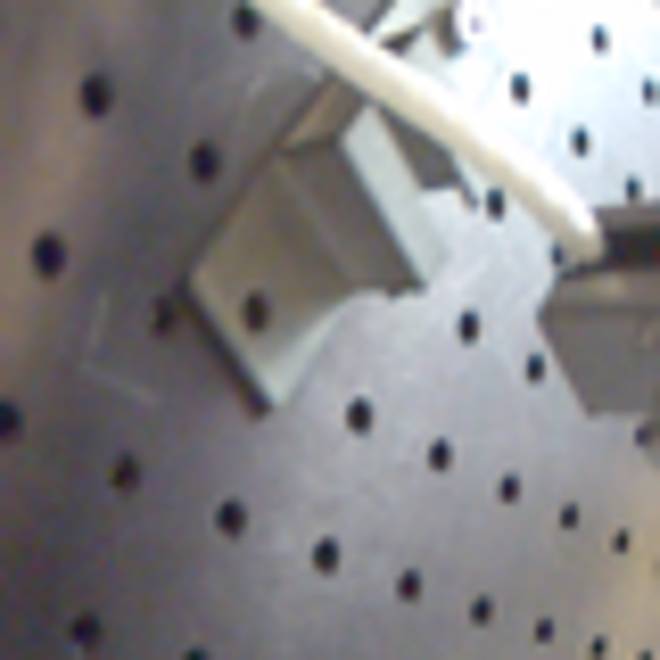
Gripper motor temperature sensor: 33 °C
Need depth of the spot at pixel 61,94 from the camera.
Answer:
6 inches
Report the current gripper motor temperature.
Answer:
The gripper motor temperature is 33 °C.
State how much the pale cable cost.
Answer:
The cable's price can't be told from a photo.
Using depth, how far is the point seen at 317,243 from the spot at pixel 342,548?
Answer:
2 inches
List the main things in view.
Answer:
Perforated metal surface, angled metal pieces, pale cable.
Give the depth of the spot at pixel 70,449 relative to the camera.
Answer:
6 inches
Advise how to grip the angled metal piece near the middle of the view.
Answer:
Grasp firmly, avoiding sharp edges.
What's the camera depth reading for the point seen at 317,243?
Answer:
7 inches
